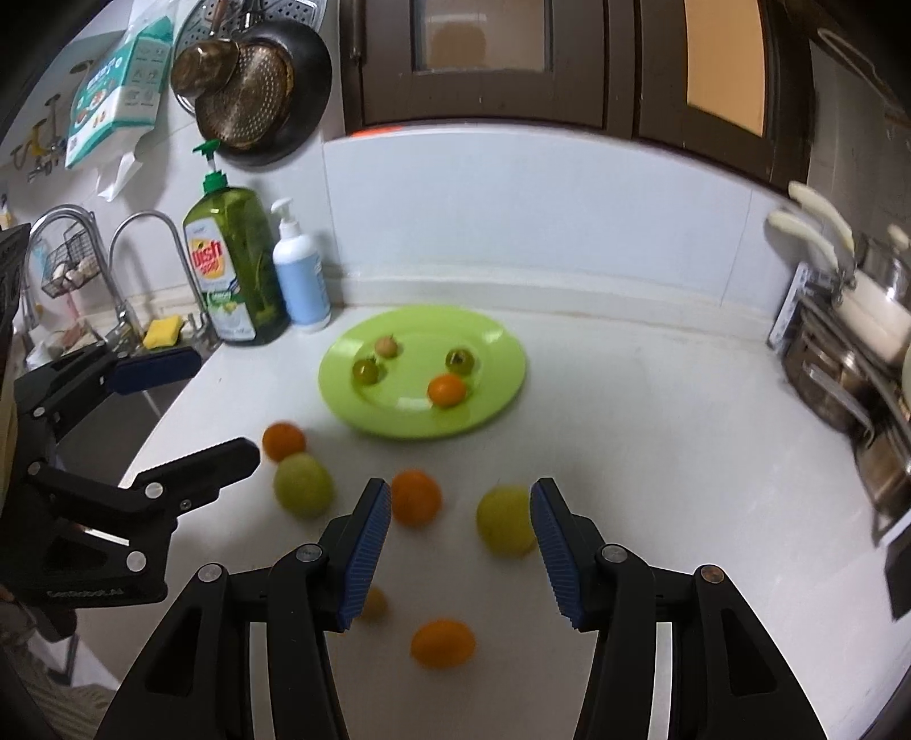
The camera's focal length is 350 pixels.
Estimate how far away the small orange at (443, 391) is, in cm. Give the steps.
True span ≈ 3.5 cm
Edge pixels: (430, 398), (464, 381)
Span in pixels = sqrt((464 - 430)^2 + (398 - 381)^2) = 38 px
Distance = focal length * true span / span in pixels = 350 * 3.5 / 38 = 32.2 cm
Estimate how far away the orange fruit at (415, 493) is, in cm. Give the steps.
True span ≈ 4.0 cm
Edge pixels: (415, 469), (417, 526)
Span in pixels = sqrt((417 - 415)^2 + (526 - 469)^2) = 57 px
Distance = focal length * true span / span in pixels = 350 * 4.0 / 57 = 24.6 cm
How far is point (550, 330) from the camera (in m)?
0.443
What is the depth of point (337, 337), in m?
0.441
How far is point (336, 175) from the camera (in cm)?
38.0
